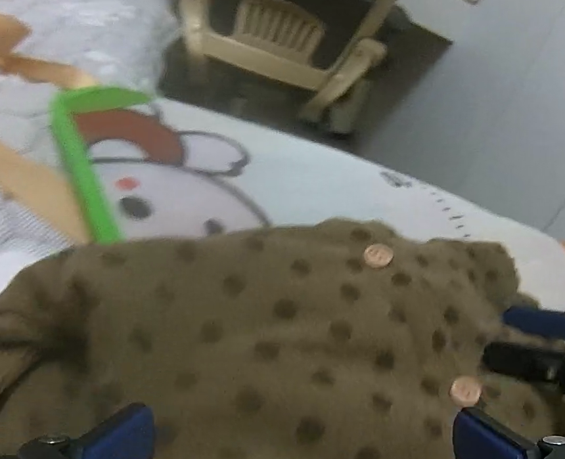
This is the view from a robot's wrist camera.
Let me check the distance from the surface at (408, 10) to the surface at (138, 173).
Best guess: 1407 mm.
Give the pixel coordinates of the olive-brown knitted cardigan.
(273, 345)
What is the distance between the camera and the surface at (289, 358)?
That's 178 mm.
